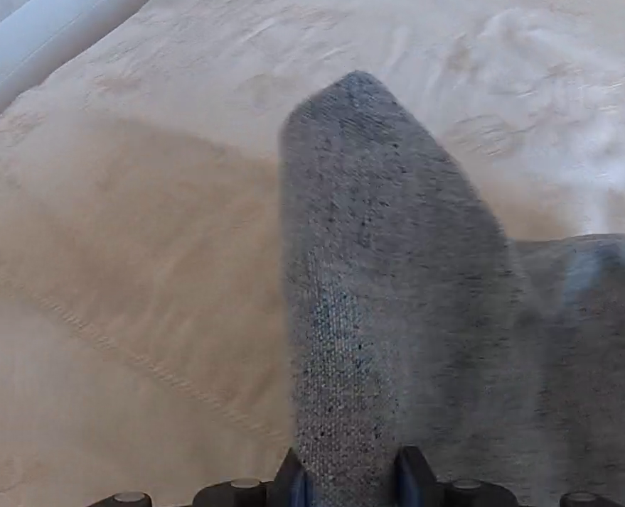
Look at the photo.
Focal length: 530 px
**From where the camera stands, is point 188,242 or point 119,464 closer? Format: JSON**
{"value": "point 119,464"}

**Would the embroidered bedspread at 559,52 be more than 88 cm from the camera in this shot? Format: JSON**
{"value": false}

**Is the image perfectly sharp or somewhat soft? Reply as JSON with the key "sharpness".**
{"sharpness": "somewhat soft"}

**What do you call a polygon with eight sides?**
An octagon

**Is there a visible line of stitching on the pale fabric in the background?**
Yes, on the left side.

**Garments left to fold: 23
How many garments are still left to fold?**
23 garments

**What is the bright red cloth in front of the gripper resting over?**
The cloth is grey, not red; it's over a pale bedspread.

